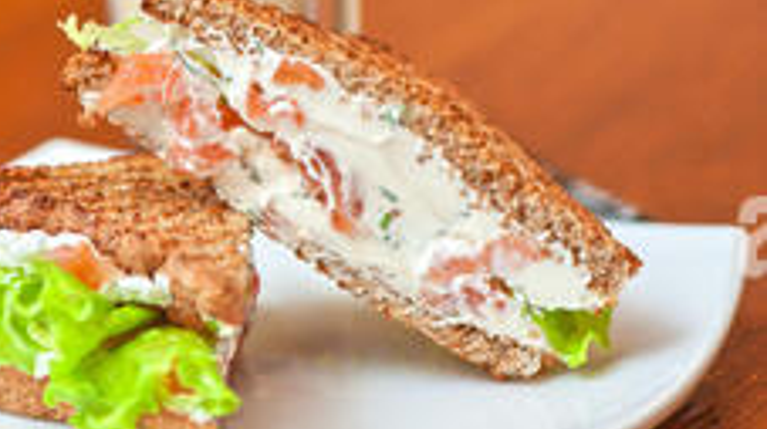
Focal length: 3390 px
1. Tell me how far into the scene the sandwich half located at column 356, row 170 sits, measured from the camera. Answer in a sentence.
The sandwich half located at column 356, row 170 sits about 68.6 cm away.
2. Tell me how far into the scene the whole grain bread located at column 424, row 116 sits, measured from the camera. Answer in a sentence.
The whole grain bread located at column 424, row 116 sits about 68.4 cm away.
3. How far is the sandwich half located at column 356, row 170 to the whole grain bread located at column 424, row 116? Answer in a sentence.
It's about 1.8 cm.
